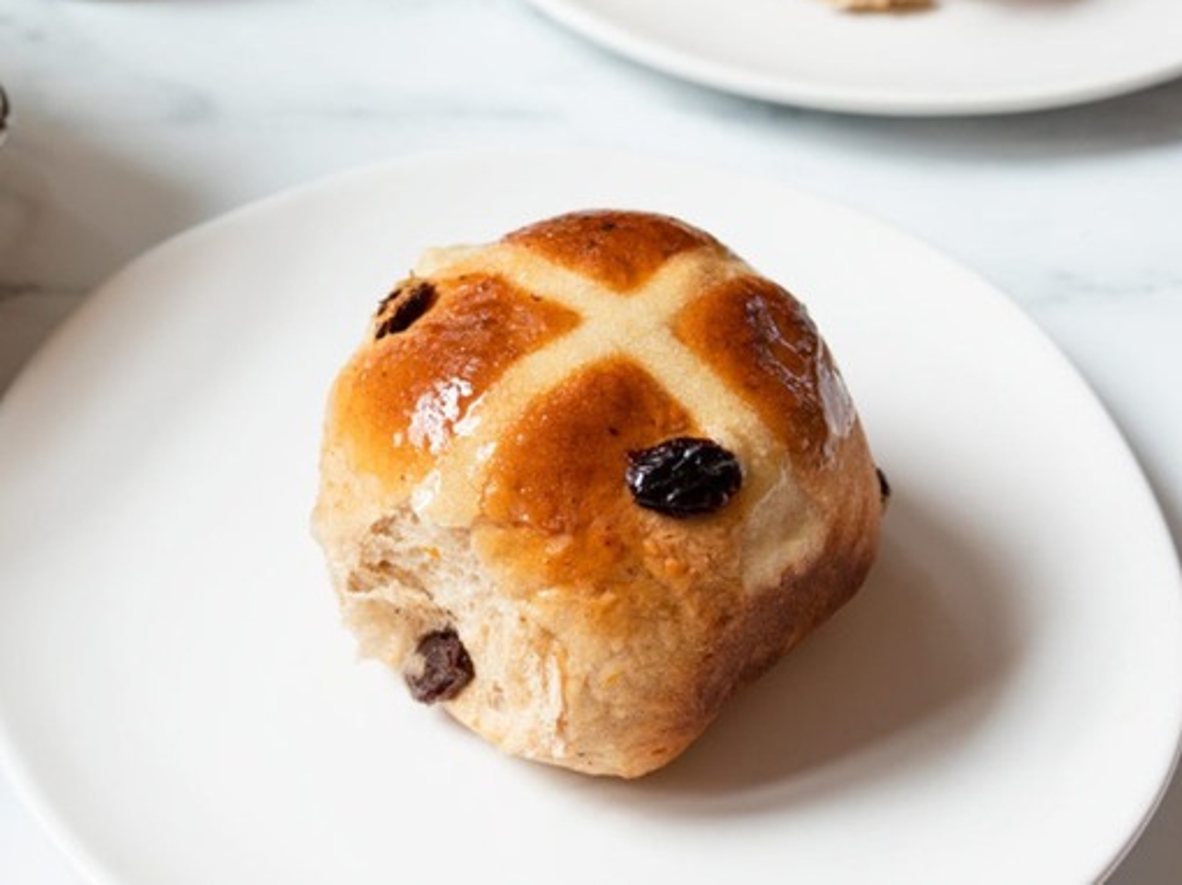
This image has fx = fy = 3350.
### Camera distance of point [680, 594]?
17.1 inches

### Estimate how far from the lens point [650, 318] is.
17.8 inches

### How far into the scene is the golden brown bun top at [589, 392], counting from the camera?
17.4 inches

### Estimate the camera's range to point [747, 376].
17.5 inches

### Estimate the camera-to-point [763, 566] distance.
17.4 inches

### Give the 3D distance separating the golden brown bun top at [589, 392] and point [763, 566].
1.3 inches

